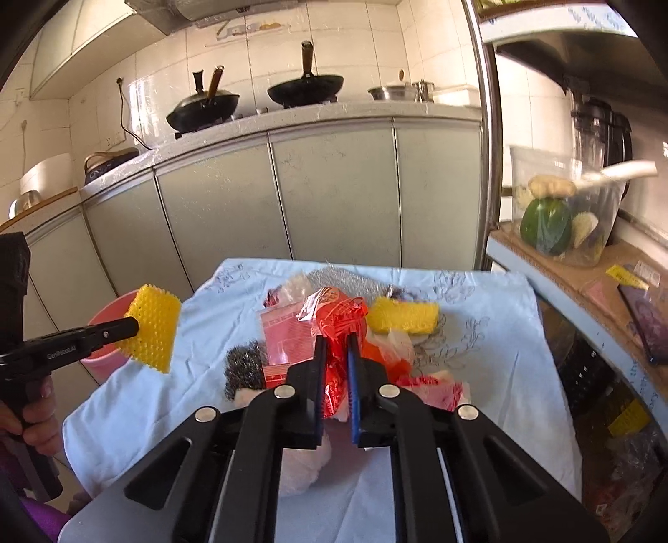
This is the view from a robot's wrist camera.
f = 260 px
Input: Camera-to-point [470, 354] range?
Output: I'd estimate 23.4 centimetres.
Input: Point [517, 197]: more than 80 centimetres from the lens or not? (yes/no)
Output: No
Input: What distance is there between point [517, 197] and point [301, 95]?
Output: approx 81.6 centimetres
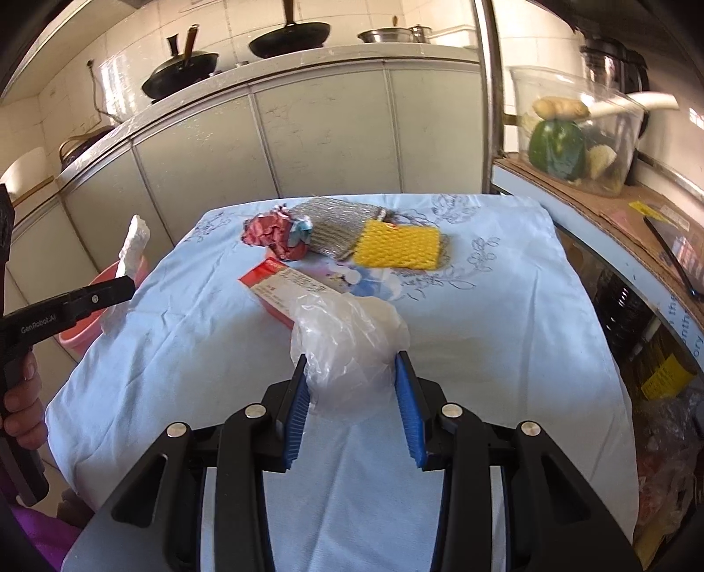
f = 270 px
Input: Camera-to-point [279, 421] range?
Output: I'd estimate 7.1 centimetres.
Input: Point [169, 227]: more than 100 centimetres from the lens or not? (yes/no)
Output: No
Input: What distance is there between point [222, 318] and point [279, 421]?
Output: approx 18.7 centimetres
